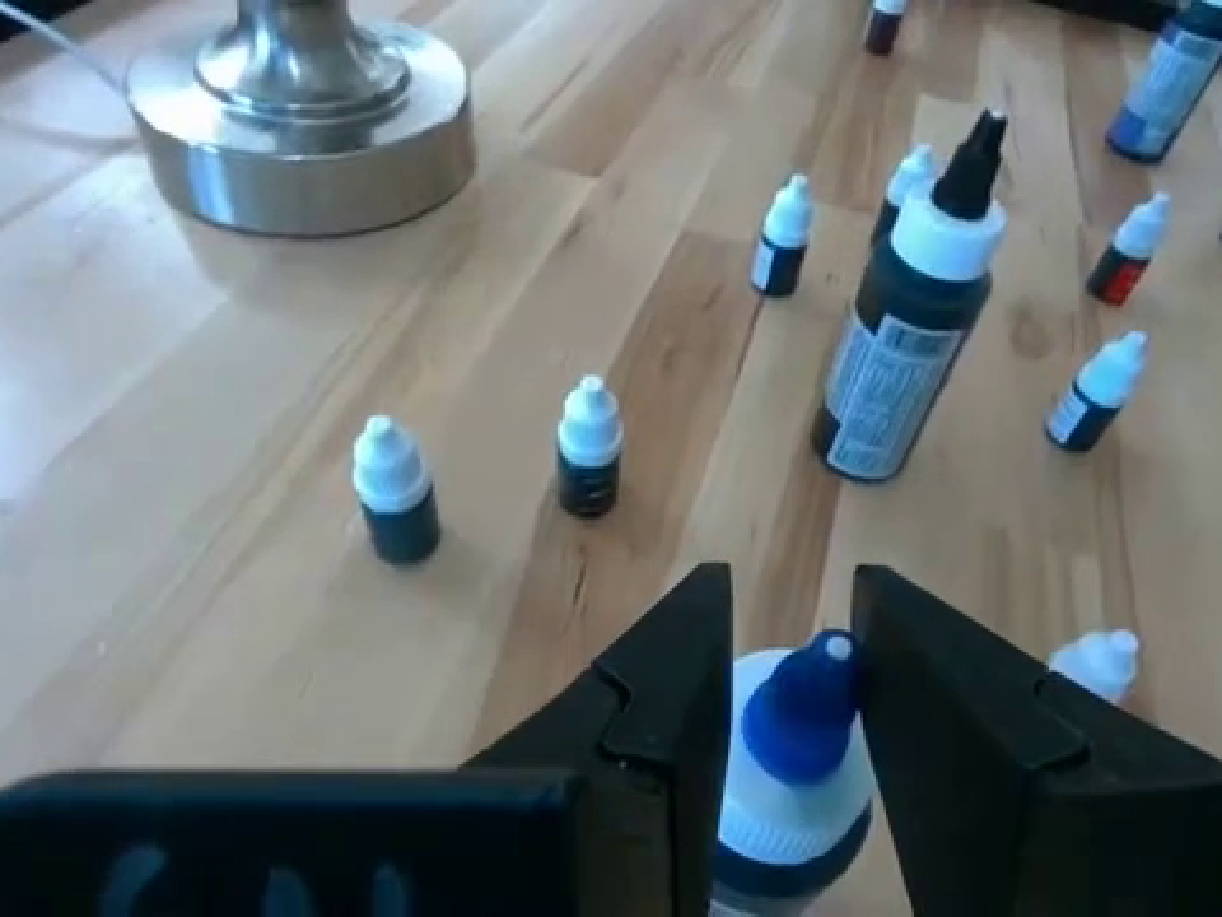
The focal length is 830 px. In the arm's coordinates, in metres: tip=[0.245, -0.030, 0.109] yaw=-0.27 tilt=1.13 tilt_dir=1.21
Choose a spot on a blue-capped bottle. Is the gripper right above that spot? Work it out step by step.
Blue-capped bottle: pixel (793, 745)
Where the gripper would land: (783, 658)
Offset right in the picture ≈ -0.001 m
Offset up in the picture ≈ -0.015 m
Picture right, in the arm's axes = (cos(yaw), sin(yaw)) = (cos(-0.27), sin(-0.27)) = (0.964, -0.267)
Picture up, in the arm's axes = (-sin(yaw), cos(yaw)) = (0.267, 0.964)
Move = offset right · picture right + offset up · picture up = -0.001 · (0.964, -0.267) + (-0.015) · (0.267, 0.964) = (-0.005, -0.014) m
Goal = tip + move = (0.245, -0.030) + (-0.005, -0.014) = (0.240, -0.044) m
Distance to move = √((-0.005)² + (-0.014)²) = 0.015 m
Lined up (within 0.02 m)? 0.015 < 0.02, so yes
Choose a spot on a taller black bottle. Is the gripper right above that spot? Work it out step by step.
Taller black bottle: pixel (917, 319)
Where the gripper would land: (783, 658)
Offset right in the picture ≈ 0.049 m
Offset up in the picture ≈ 0.126 m
Picture right, in the arm's axes = (cos(yaw), sin(yaw)) = (cos(-0.27), sin(-0.27)) = (0.964, -0.267)
Picture up, in the arm's axes = (-sin(yaw), cos(yaw)) = (0.267, 0.964)
Move = offset right · picture right + offset up · picture up = 0.049 · (0.964, -0.267) + 0.126 · (0.267, 0.964) = (0.081, 0.108) m
Goal = tip + move = (0.245, -0.030) + (0.081, 0.108) = (0.326, 0.078) m
Distance to move = √(0.081² + 0.108²) = 0.135 m
Lined up (within 0.02 m)? 0.135 ≥ 0.02, so no
